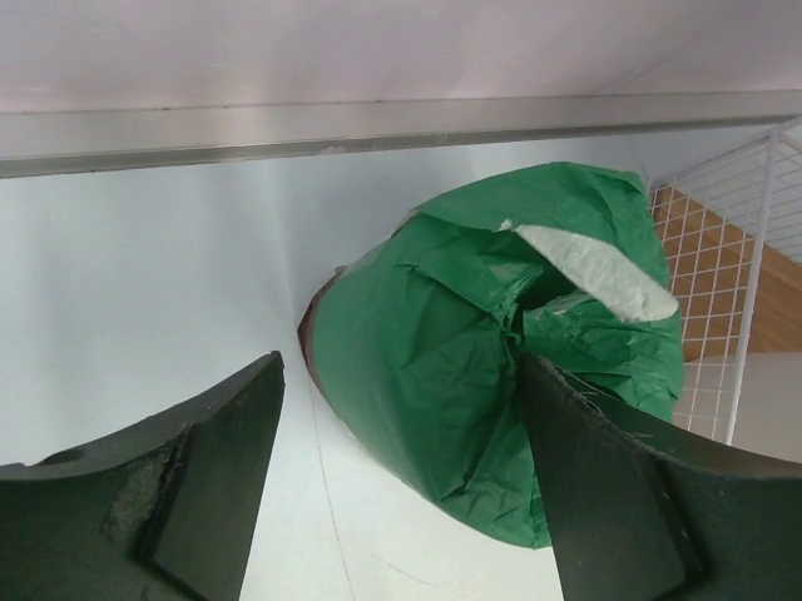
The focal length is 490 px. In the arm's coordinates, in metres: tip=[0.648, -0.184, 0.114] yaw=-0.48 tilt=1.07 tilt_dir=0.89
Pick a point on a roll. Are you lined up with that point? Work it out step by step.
Roll: at (464, 352)
Where the gripper would land if lowered vertically: (399, 362)
Error right in the picture ~ 0.007 m
Error up in the picture ~ 0.001 m
Picture right, in the arm's axes = (cos(yaw), sin(yaw)) = (cos(-0.48), sin(-0.48)) = (0.887, -0.462)
Picture up, in the arm's axes = (-sin(yaw), cos(yaw)) = (0.462, 0.887)
Move = error right * picture right + error up * picture up = 0.007 * (0.887, -0.462) + 0.001 * (0.462, 0.887) = (0.007, -0.002) m
New position = tip + move = (0.648, -0.184) + (0.007, -0.002) = (0.655, -0.186) m
Length of the move = sqrt(0.007**2 + (-0.002)**2) = 0.007 m
Lined up (within 0.02 m)? 0.007 < 0.02, so yes
